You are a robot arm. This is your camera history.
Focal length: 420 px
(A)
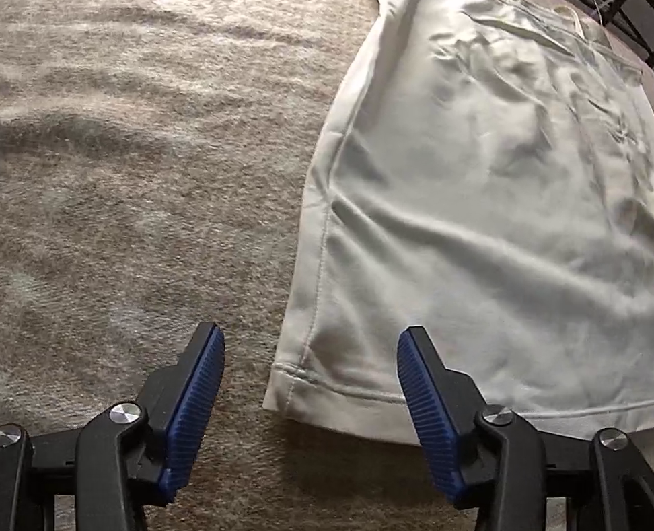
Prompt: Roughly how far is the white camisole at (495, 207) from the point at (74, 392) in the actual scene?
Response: 20.5 centimeters

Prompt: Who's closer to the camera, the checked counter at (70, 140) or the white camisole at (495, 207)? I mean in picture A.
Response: the checked counter

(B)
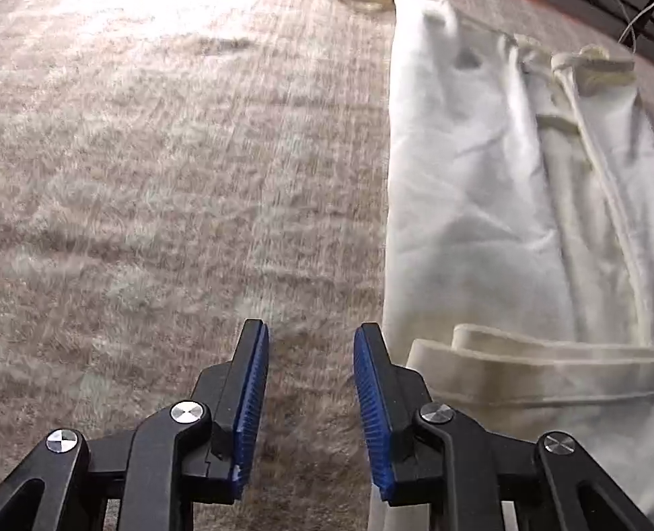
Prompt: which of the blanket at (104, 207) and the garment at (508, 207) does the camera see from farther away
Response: the garment

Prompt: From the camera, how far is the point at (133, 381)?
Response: 12.2 centimeters

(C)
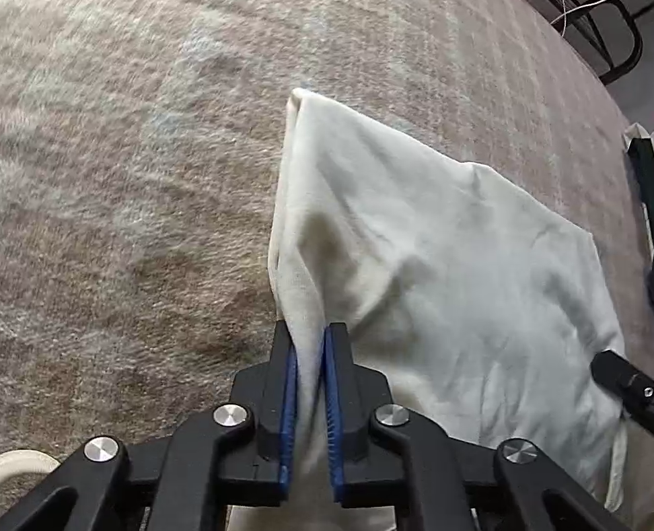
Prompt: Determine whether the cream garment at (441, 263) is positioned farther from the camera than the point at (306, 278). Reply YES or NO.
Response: YES

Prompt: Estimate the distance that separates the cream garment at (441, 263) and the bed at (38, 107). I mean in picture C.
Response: 16.3 centimeters

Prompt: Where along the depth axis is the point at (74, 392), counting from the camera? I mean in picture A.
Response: 11.9 centimeters

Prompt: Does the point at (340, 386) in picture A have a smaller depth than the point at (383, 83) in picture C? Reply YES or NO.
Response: YES

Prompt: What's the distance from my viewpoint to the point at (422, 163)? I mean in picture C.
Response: 17.0 centimeters

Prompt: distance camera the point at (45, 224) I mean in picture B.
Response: 14.1 centimeters

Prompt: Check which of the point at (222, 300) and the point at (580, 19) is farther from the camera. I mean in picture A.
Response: the point at (580, 19)

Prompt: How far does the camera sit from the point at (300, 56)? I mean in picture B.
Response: 20.6 centimeters

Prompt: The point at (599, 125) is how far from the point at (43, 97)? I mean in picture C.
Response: 47.7 centimeters

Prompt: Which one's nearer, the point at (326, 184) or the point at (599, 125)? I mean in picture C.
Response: the point at (326, 184)

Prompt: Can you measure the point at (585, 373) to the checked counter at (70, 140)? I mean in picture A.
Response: 27.0 centimeters

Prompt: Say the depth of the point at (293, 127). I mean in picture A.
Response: 18.7 centimeters

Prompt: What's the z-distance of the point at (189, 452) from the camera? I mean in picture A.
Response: 8.1 centimeters

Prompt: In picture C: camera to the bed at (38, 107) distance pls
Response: 10.7 centimeters

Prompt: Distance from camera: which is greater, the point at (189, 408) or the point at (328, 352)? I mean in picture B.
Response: the point at (328, 352)

